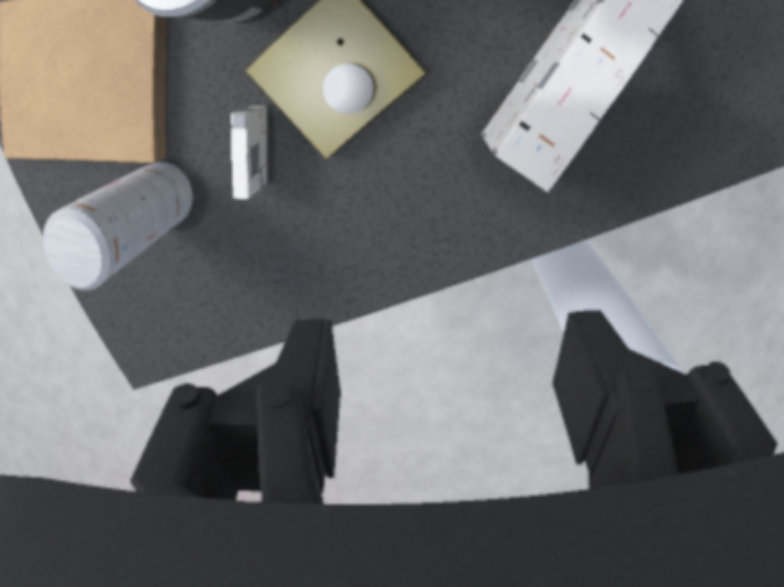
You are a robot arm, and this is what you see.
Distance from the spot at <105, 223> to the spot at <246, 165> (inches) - 4.1 inches
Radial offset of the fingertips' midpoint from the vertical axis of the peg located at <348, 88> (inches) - 2.6 inches
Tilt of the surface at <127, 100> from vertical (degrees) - 90 deg
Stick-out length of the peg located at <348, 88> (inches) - 0.3 inches
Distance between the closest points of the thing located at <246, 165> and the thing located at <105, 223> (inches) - 2.1 inches
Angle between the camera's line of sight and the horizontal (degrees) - 64 deg
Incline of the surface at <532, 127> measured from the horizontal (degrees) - 1 deg
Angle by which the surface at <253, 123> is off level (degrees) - 89 deg
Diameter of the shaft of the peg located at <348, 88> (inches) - 1.3 inches
